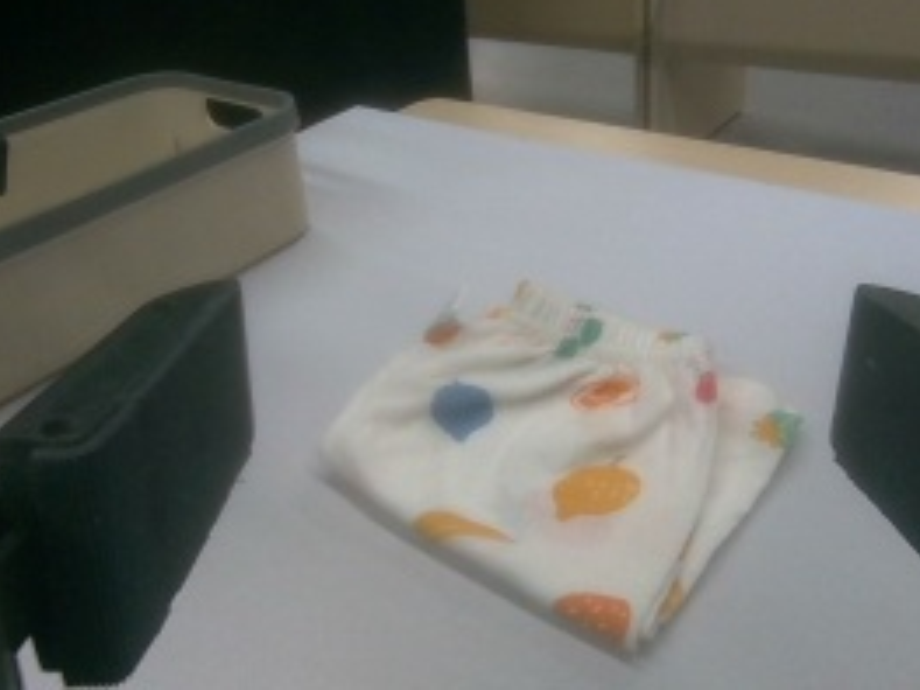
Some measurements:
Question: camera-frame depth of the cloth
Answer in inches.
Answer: 12

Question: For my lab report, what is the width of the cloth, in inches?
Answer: 6

